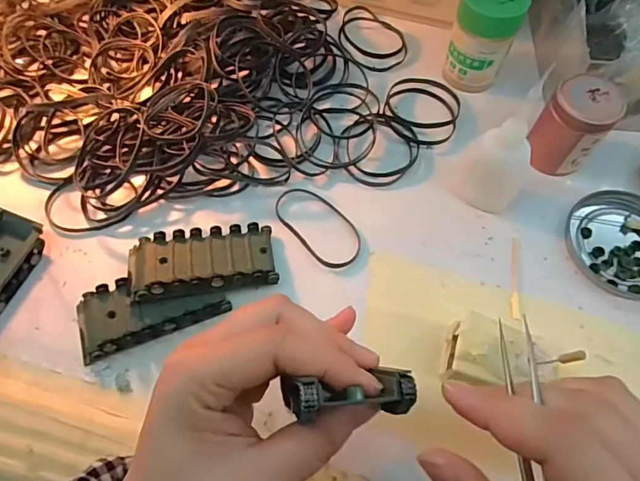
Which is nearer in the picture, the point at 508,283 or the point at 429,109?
the point at 508,283

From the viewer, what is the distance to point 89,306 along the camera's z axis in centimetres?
31.1

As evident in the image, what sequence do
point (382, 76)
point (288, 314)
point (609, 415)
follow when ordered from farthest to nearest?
point (382, 76) → point (288, 314) → point (609, 415)

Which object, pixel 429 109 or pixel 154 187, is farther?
pixel 429 109

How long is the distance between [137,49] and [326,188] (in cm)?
21.3

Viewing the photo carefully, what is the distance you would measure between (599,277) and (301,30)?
11.86 inches

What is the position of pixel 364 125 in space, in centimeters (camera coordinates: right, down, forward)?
(3.6, -9.3, 37.4)

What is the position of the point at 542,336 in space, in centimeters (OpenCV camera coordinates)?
(13.0, 5.5, 28.4)

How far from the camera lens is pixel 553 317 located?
31.5 cm

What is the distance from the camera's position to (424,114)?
387 mm

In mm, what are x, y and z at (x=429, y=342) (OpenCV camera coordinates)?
(70, 64, 311)

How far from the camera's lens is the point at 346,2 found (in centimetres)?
44.1

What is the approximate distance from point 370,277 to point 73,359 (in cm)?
20.2

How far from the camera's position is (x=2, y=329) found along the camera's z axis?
323 millimetres

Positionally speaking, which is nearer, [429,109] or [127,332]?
[127,332]

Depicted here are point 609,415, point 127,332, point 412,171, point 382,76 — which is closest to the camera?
point 609,415

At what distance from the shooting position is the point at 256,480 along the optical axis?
18.6cm

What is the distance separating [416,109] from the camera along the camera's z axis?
38.9 centimetres

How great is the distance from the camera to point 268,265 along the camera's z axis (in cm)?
31.9

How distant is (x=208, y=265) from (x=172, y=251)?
0.027 meters

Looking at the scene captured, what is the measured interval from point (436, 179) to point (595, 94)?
120 mm

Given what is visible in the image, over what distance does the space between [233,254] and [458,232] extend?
162 mm

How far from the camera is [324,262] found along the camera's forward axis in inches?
13.07
